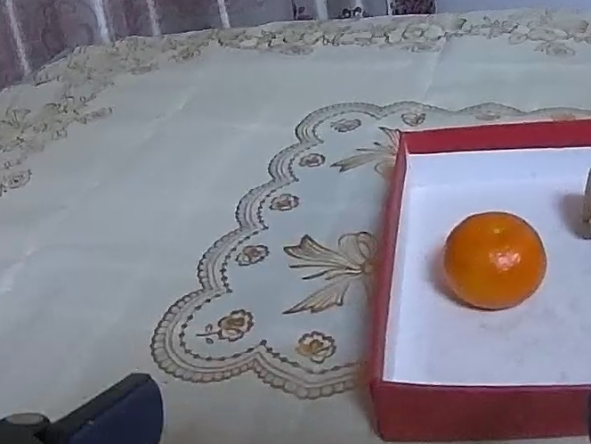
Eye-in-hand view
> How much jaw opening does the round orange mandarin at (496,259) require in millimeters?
44
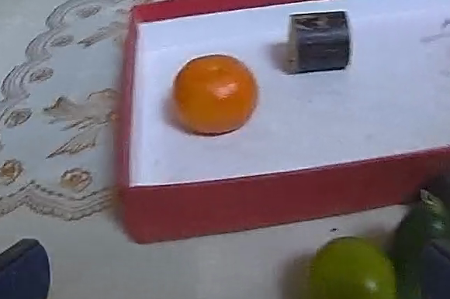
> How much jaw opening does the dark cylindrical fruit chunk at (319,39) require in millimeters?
36
